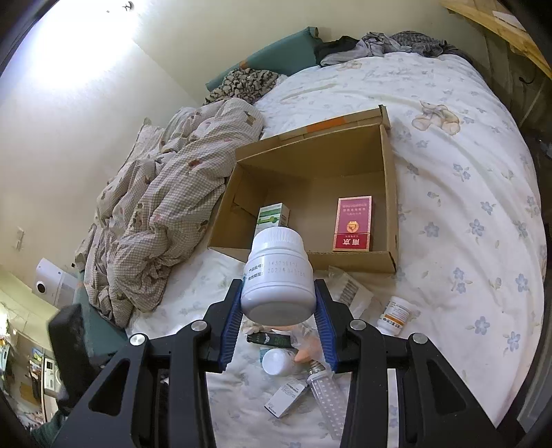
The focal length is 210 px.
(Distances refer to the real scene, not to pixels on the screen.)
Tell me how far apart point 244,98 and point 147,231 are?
0.817m

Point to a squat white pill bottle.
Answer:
(278, 276)

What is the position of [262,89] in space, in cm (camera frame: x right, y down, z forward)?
(-7.6, -71.8, 91.3)

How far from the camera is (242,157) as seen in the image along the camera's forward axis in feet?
1.372

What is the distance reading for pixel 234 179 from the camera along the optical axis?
39.3cm

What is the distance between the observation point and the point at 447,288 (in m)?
0.189

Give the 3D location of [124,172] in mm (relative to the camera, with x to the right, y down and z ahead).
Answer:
(-559, -211, 607)

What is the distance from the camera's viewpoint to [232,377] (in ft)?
0.930

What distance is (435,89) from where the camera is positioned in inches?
12.93

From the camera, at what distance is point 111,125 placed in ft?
3.492

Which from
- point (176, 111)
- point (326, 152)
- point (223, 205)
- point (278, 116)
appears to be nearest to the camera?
point (326, 152)

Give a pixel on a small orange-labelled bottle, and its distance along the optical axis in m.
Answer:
[393, 315], 0.201 m

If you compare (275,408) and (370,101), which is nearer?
(275,408)

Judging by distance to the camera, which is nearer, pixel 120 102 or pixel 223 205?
pixel 223 205

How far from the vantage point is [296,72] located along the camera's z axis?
0.882 m

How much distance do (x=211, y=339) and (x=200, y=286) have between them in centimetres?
41.4

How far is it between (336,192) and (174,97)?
1730mm

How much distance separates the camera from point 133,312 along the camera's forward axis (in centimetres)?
56.8

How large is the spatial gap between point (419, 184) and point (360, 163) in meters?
0.104
